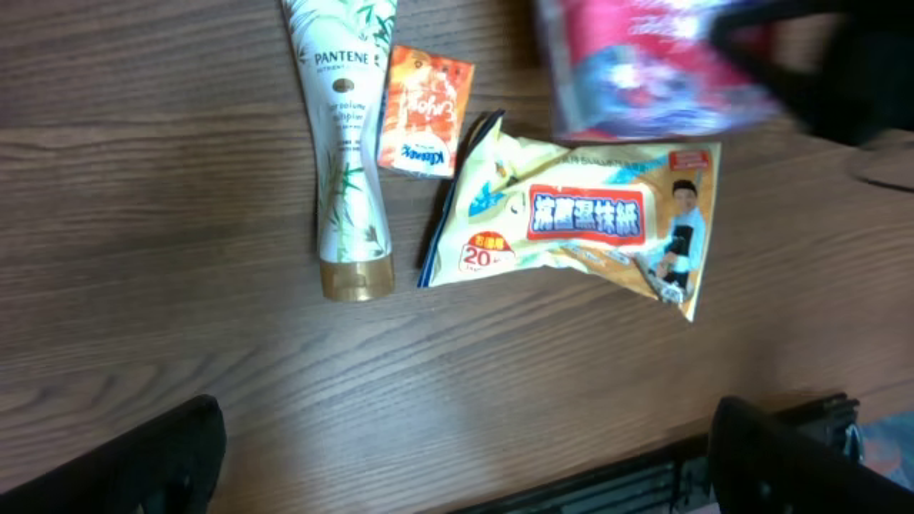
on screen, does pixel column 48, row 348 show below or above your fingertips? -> Above
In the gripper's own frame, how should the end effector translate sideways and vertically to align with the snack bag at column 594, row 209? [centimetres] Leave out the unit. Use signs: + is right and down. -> 9.7, 4.2
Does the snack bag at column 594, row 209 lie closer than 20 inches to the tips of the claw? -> Yes
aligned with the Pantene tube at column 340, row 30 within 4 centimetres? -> No
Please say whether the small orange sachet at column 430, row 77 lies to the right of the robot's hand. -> No
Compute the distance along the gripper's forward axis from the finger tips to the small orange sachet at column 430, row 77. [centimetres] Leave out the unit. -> 23.9
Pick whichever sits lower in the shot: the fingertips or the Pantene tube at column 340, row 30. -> The fingertips
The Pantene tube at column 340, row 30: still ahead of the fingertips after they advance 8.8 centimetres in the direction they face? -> Yes
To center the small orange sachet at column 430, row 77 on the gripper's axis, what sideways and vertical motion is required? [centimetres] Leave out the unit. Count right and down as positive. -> -1.7, -4.6
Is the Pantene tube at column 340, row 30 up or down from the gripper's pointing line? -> up
